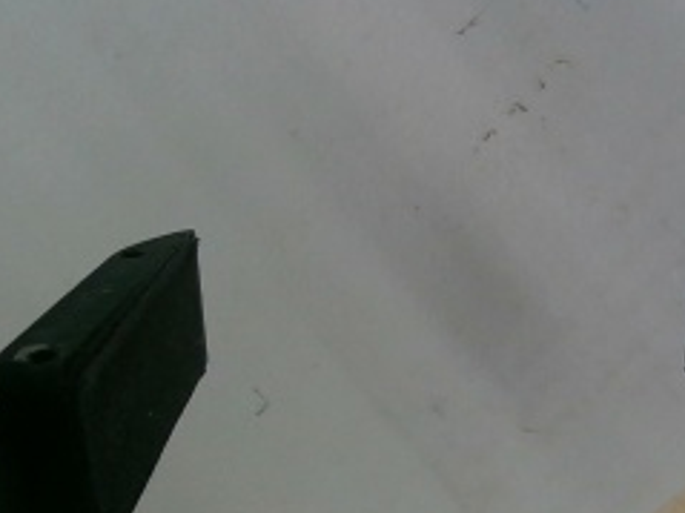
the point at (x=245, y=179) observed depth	19.0 centimeters
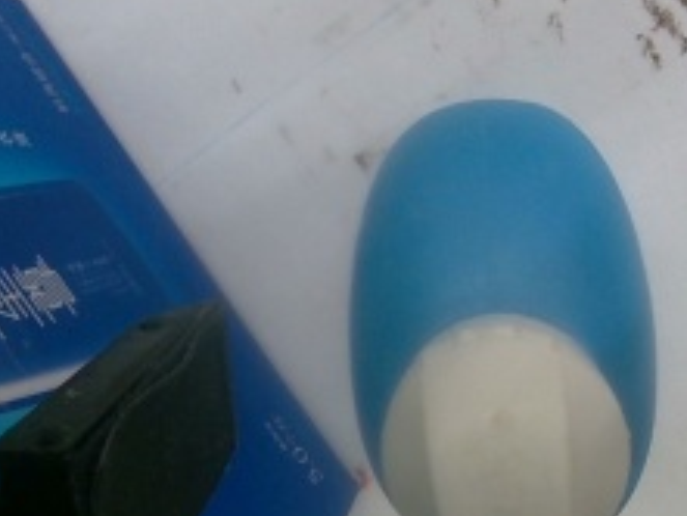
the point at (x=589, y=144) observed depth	24.5 centimeters
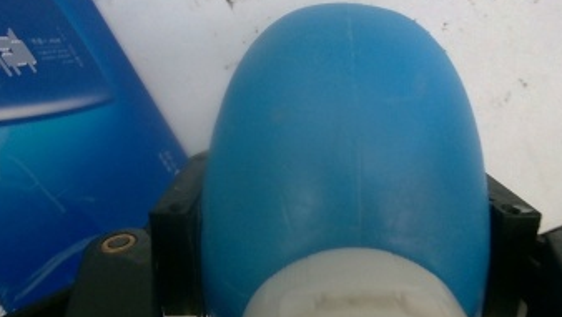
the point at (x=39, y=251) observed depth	12.5 centimeters
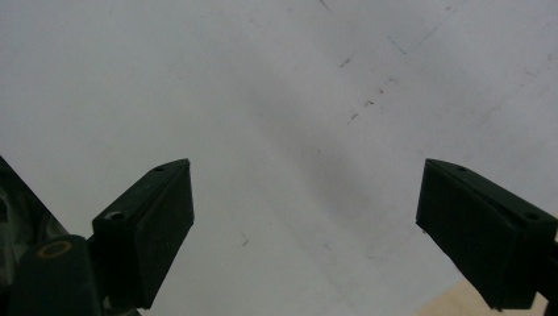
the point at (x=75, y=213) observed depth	20.7 centimeters
